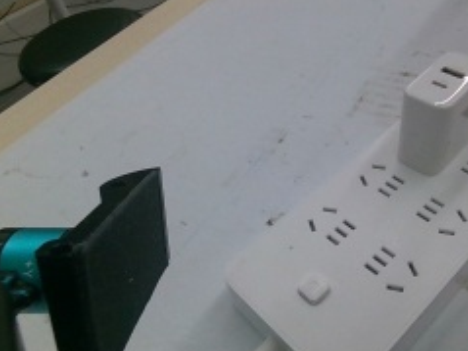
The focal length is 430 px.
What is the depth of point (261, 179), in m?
0.29
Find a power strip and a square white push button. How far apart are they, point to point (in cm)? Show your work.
Power strip: pixel (345, 281), depth ≈ 20.2 cm
Square white push button: pixel (312, 291), depth ≈ 19.9 cm
Offset in the image plane ≈ 1.6 cm
Depth offset = 20.2 − 19.9 = 0.3 cm
Total distance = √(offset in the image plane² + depth offset²) = √(1.6² + 0.3²) = 1.6 cm
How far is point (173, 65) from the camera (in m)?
0.41
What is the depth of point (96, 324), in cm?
7.4
